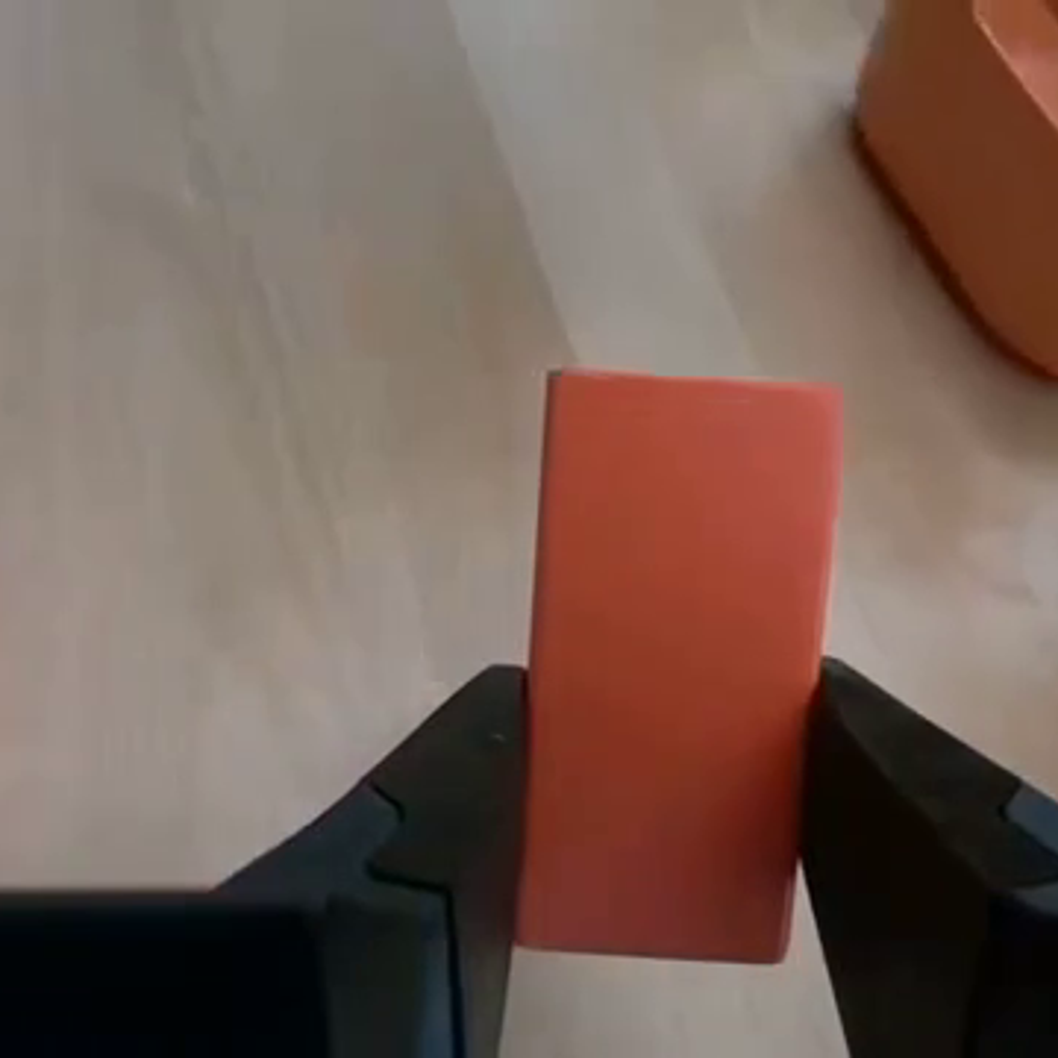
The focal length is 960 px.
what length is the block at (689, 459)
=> I'd put the block at (689, 459) at 5.5 centimetres.
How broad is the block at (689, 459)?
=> About 2.8 centimetres.
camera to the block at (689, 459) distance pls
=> About 9.1 centimetres from the camera.
